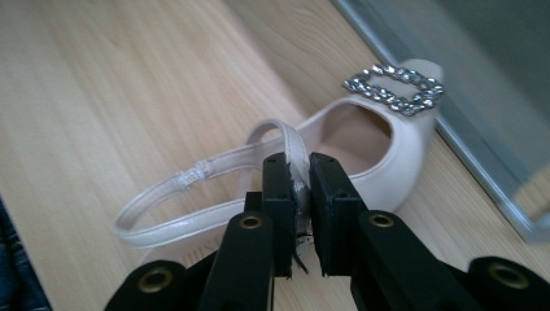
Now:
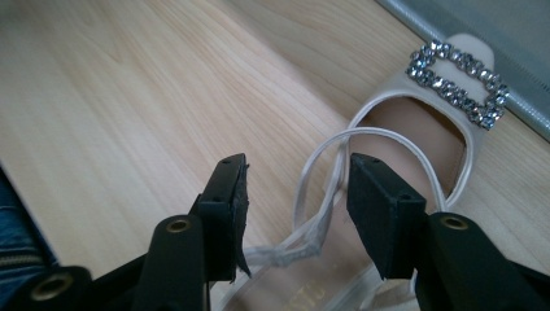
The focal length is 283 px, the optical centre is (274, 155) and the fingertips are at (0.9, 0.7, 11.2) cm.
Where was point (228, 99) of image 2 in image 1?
[221, 102]
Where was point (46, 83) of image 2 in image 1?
[33, 50]
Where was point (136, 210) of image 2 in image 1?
[112, 192]
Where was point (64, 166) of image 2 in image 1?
[40, 138]
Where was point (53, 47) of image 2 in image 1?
[49, 18]
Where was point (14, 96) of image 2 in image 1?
out of view
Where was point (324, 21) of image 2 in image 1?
[318, 48]
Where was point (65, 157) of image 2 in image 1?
[43, 129]
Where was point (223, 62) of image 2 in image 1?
[221, 68]
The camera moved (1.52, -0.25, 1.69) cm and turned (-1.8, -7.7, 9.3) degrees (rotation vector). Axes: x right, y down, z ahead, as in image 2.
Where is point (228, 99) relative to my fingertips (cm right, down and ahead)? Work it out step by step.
Same point in image 1: (221, 102)
Lens distortion: small
Without the rotation = (221, 102) rotated by (1.8, 7.7, -9.3) degrees = (251, 100)
Shift in x = 251 - 228 = 23 px
Pixels from centre = 251 - 274 = -23 px
Depth = (focal length * move right - pixels from centre * move ahead) / shift = (283 * 1.52 - (-23) * 1.69) / 23 = (430.16 - (-38.87)) / 23 = 469.03 / 23 = 20.4 cm
Right of the camera = (x - centre x) * depth / focal length = (228 - 274) * 20.4 / 283 = -3.3 cm
Down from the camera = (y - centre y) * depth / focal length = (99 - 155) * 20.4 / 283 = -4.0 cm
Offset = (right, down, depth) - fingertips = (-3.3, -4.0, 20.4) - (0.9, 0.7, 11.2) = (-4.2, -4.7, 9.2) cm
Would closing now pinch that exact spot? no
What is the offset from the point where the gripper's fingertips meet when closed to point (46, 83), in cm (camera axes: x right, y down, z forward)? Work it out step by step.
Same point in image 1: (33, 50)
Lens distortion: small
Without the rotation = (33, 50) rotated by (1.8, 7.7, -9.3) degrees = (78, 85)
Shift in x = 78 - 46 = 32 px
Pixels from centre = 78 - 274 = -196 px
Depth = (focal length * move right - pixels from centre * move ahead) / shift = (283 * 1.52 - (-196) * 1.69) / 32 = (430.16 - (-331.24)) / 32 = 761.4 / 32 = 23.8 cm
Right of the camera ~ -19.4 cm
Down from the camera ~ -6.1 cm
Offset = (right, down, depth) - fingertips = (-19.4, -6.1, 23.8) - (0.9, 0.7, 11.2) = (-20.3, -6.8, 12.6) cm
Would closing now pinch that exact spot? no
